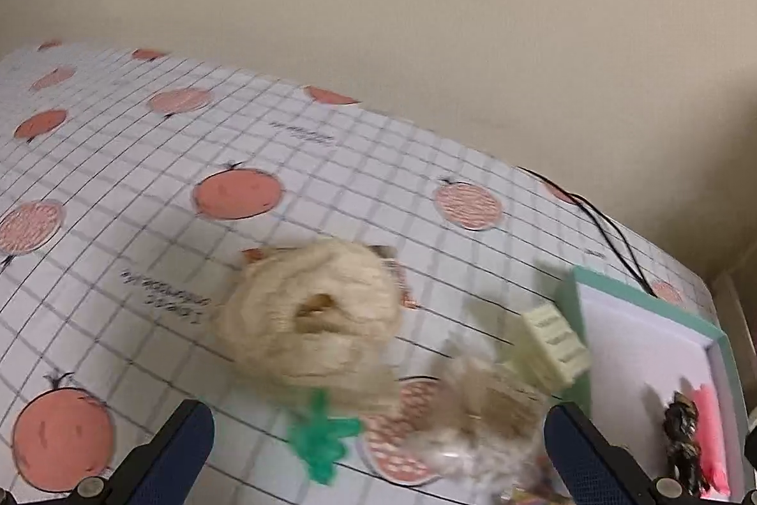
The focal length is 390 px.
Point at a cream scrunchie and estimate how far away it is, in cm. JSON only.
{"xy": [313, 315], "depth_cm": 19.9}
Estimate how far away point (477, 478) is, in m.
0.172
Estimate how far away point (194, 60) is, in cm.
41.1
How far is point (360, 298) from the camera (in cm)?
19.6
